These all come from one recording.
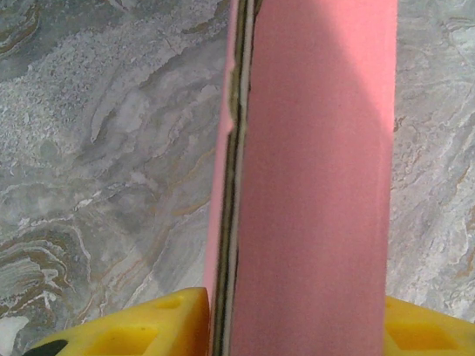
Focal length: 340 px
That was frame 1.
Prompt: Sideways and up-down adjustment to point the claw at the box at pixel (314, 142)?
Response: 0.7 cm right, then 5.1 cm up

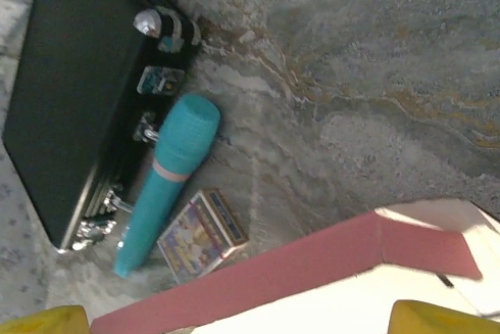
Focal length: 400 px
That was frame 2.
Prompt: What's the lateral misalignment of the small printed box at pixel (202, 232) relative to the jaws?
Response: 2.9 cm left

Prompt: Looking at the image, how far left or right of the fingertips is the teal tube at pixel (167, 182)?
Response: 5.9 cm left

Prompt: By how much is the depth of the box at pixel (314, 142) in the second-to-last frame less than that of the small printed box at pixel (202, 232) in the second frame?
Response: 28.8 cm

